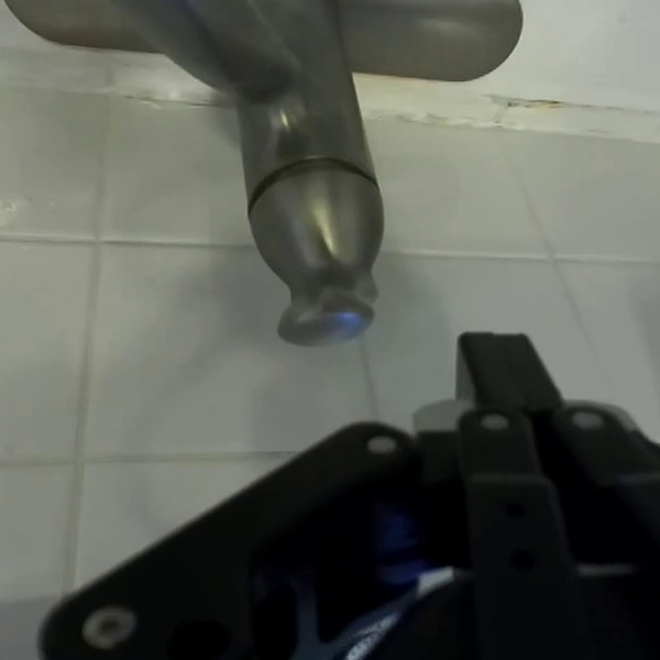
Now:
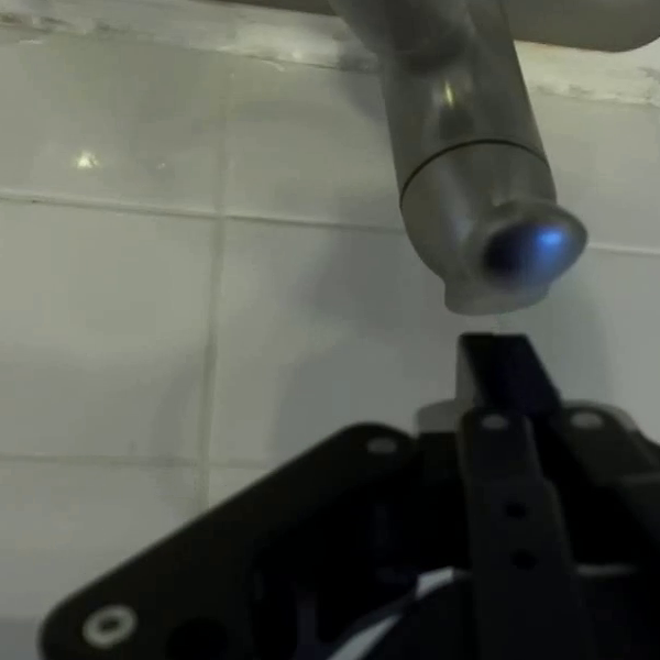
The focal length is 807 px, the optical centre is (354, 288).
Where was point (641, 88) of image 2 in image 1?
[490, 113]
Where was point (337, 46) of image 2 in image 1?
[209, 85]
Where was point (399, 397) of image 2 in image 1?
[264, 393]
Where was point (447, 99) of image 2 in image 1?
[283, 123]
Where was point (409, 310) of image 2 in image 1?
[275, 317]
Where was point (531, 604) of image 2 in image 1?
on the gripper
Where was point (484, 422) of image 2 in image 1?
on the gripper
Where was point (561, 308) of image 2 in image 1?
[414, 308]
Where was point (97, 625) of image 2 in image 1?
on the gripper
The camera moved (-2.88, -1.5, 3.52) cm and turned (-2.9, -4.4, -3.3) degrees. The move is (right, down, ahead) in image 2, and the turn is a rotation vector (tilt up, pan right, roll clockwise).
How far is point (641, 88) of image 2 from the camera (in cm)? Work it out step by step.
Match in image 1: (490, 113)
Lens distortion: small
With the camera's turn undone = (490, 113) rotated by (2.9, 4.4, 3.3) degrees = (568, 77)
Shift in x = 568 − 641 = -73 px
Pixels from centre = 568 − 354 = 214 px
Depth = (focal length × move right − pixels from centre × move ahead) / shift = (807 × (-2.88) − 214 × 3.52) / (-73) = (-2324.16 − 753.28) / (-73) = -3077.44 / (-73) = 42.2 cm
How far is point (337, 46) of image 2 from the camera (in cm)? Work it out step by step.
Match in image 1: (209, 85)
Lens distortion: small
With the camera's turn undone = (209, 85) rotated by (2.9, 4.4, 3.3) degrees = (284, 37)
Shift in x = 284 − 337 = -53 px
Pixels from centre = 284 − 354 = -70 px
Depth = (focal length × move right − pixels from centre × move ahead) / shift = (807 × (-2.88) − (-70) × 3.52) / (-53) = (-2324.16 − (-246.4)) / (-53) = -2077.76 / (-53) = 39.2 cm
